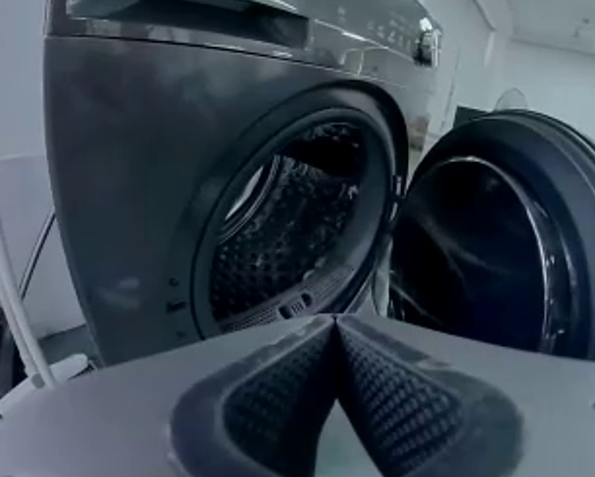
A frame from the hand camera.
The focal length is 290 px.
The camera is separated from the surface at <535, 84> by 3.965 m.
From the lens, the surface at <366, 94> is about 0.330 m away.
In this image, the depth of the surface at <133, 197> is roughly 0.203 m.
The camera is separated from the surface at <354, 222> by 0.615 m.
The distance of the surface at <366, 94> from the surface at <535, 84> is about 6.252 m.
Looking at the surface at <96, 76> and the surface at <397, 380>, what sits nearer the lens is the surface at <397, 380>.
